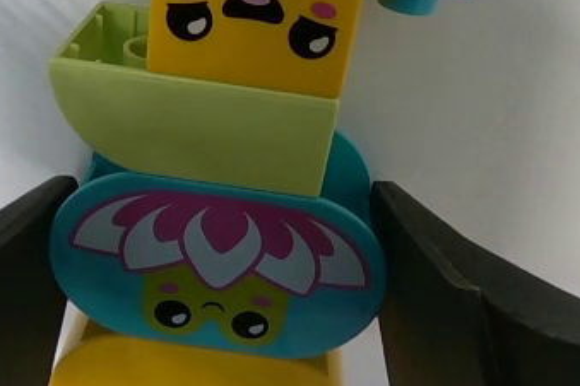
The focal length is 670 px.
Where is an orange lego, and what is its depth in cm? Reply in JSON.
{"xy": [226, 23], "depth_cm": 9.8}
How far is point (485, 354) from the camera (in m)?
0.074
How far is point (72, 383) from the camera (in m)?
0.138
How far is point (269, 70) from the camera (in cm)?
10.1
